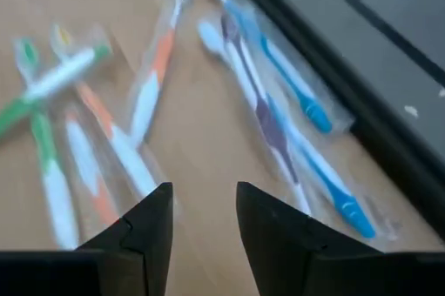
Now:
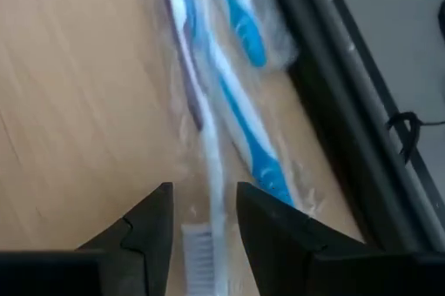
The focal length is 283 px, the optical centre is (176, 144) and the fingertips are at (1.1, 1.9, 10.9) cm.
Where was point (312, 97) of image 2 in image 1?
[374, 146]
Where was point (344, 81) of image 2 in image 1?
[394, 132]
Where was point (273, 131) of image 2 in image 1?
[345, 174]
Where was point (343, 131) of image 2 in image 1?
[403, 169]
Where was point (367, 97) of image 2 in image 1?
[417, 141]
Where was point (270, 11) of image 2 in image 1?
[327, 96]
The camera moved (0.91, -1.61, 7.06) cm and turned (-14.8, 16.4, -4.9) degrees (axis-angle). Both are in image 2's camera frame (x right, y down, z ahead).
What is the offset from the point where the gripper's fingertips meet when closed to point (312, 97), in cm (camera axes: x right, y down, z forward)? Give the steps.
Match in image 1: (374, 146)
Lens distortion: small
Corrected for the turn = (374, 146) rotated by (14.8, -16.4, 4.9) degrees = (276, 88)
Disparity in x = 276 - 312 = -36 px
Pixels from centre = 276 - 176 = 100 px
Depth = (focal length * move right - pixels from centre * move ahead) / disparity = (283 * 0.91 - 100 * 7.06) / (-36) = (257.53 - 706) / (-36) = -448.47 / (-36) = 12.5 cm
Right of the camera = (x - centre x) * depth / focal length = (312 - 176) * 12.5 / 283 = 6.0 cm
Down from the camera = (y - centre y) * depth / focal length = (97 - 144) * 12.5 / 283 = -2.1 cm
Offset = (right, down, depth) - fingertips = (6.0, -2.1, 12.5) - (1.1, 1.9, 10.9) = (4.9, -4.0, 1.6) cm
Between the fingers? no
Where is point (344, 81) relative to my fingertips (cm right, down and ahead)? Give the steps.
Match in image 1: (394, 132)
Lens distortion: small
Corrected for the turn = (394, 132) rotated by (14.8, -16.4, 4.9) degrees = (294, 77)
Disparity in x = 294 - 344 = -50 px
Pixels from centre = 294 - 176 = 118 px
Depth = (focal length * move right - pixels from centre * move ahead) / disparity = (283 * 0.91 - 118 * 7.06) / (-50) = (257.53 - 833.08) / (-50) = -575.55 / (-50) = 11.5 cm
Right of the camera = (x - centre x) * depth / focal length = (344 - 176) * 11.5 / 283 = 6.8 cm
Down from the camera = (y - centre y) * depth / focal length = (81 - 144) * 11.5 / 283 = -2.6 cm
Offset = (right, down, depth) - fingertips = (6.8, -2.6, 11.5) - (1.1, 1.9, 10.9) = (5.7, -4.5, 0.6) cm
Between the fingers? no
